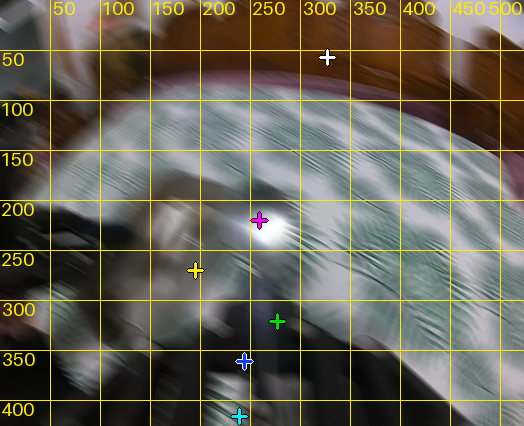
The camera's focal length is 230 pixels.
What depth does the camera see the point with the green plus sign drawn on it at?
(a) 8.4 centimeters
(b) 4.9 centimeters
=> a
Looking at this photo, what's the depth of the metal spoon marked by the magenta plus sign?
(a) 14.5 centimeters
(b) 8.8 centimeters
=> a
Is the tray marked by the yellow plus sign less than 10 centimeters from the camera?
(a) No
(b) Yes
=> a
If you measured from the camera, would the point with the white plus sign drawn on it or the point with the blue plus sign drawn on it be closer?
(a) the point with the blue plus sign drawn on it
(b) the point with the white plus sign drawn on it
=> a
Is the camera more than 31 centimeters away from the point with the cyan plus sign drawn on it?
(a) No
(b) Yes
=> a
